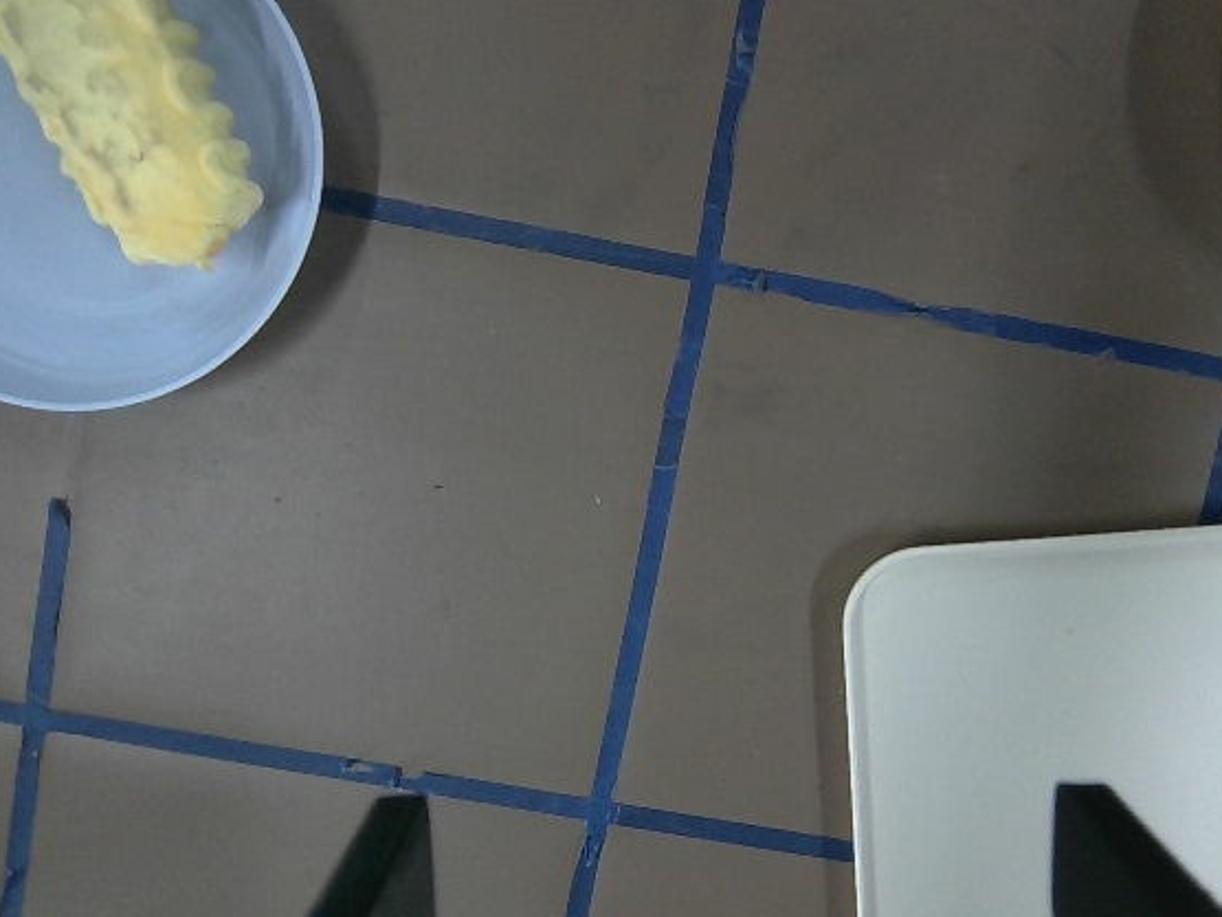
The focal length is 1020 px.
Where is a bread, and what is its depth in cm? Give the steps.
Pixel: (117, 93)
Endpoints: (33, 113), (199, 37)
Size in the image = √((199 − 33)² + (113 − 37)²) = 183 px
Actual size ≈ 6.5 cm
Distance = focal length × actual size ÷ size in the image = 1020 × 6.5 ÷ 183 = 36.2 cm
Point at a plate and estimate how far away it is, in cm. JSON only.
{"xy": [86, 297], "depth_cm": 41.5}
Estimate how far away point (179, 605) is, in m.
0.430
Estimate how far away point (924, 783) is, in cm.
44.2
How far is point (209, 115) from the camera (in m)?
0.371
